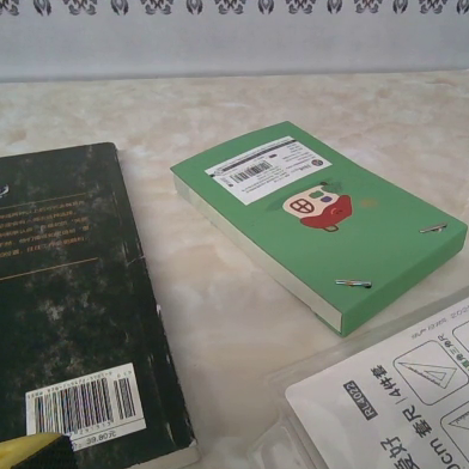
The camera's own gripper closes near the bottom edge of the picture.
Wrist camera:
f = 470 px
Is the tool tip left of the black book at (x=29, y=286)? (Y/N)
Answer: N.
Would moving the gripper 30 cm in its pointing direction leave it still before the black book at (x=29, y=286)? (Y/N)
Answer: N.
